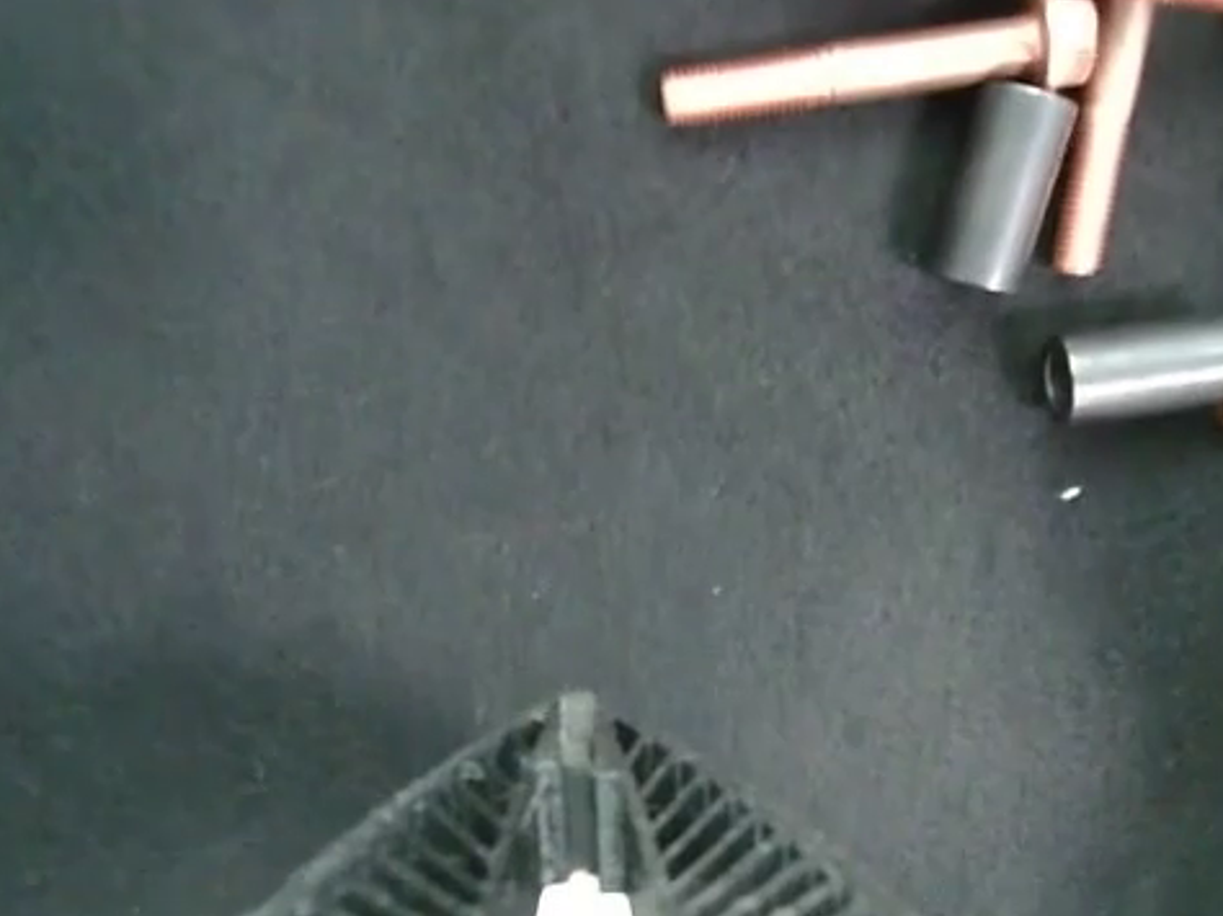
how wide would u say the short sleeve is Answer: 16 mm
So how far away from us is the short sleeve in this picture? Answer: 213 mm
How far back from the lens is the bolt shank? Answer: 214 mm
